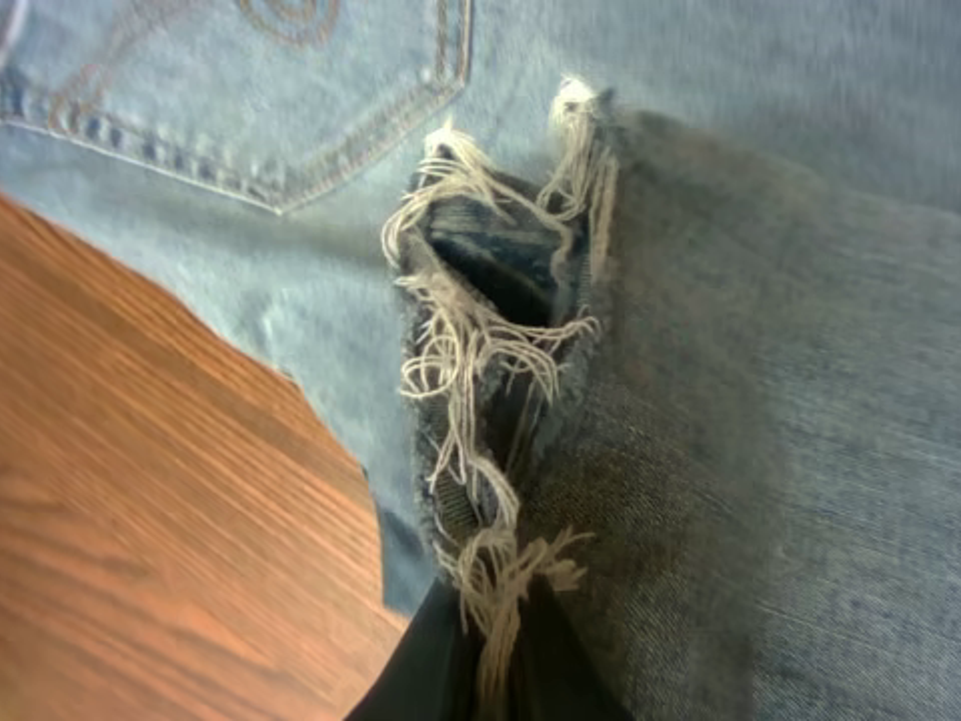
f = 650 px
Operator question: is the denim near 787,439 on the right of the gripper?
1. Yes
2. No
1
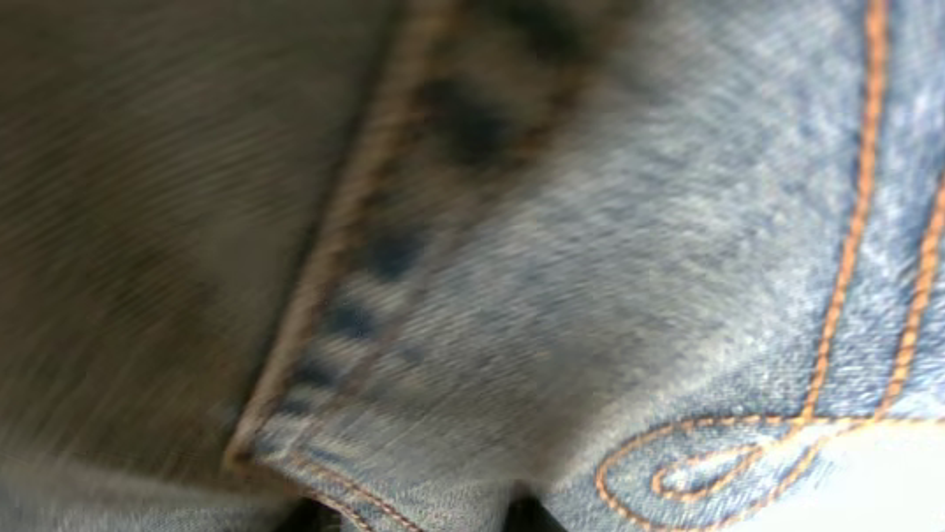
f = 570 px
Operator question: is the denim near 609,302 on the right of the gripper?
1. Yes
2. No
1
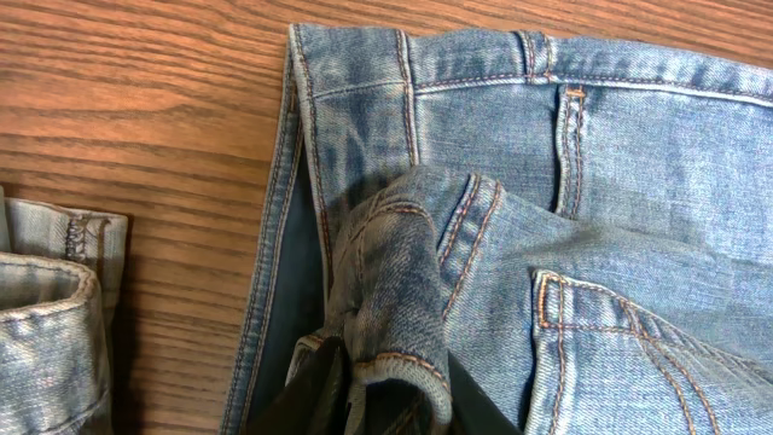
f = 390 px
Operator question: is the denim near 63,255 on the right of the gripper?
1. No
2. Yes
1
